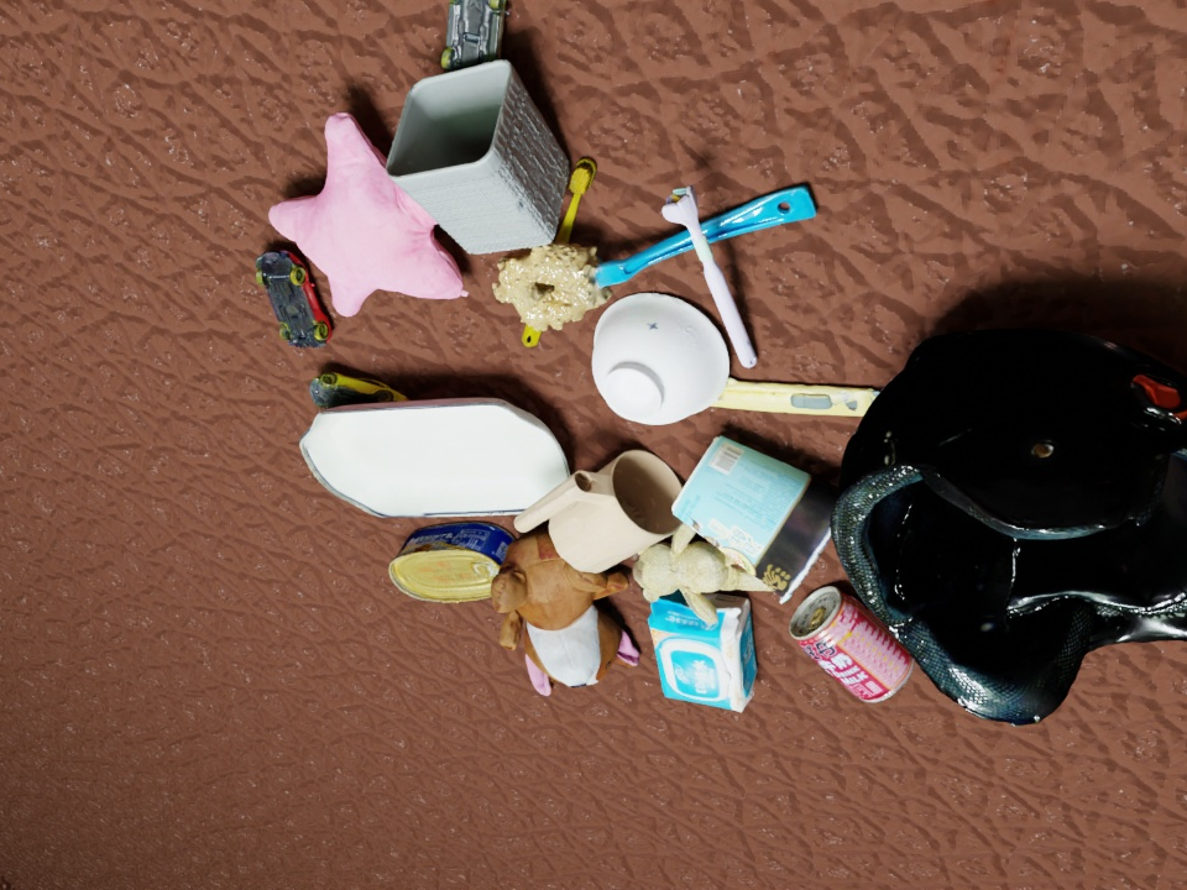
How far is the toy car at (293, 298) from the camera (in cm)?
107.1
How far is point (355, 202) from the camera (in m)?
0.92
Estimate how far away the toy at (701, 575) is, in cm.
104.8
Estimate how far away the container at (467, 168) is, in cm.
83.7
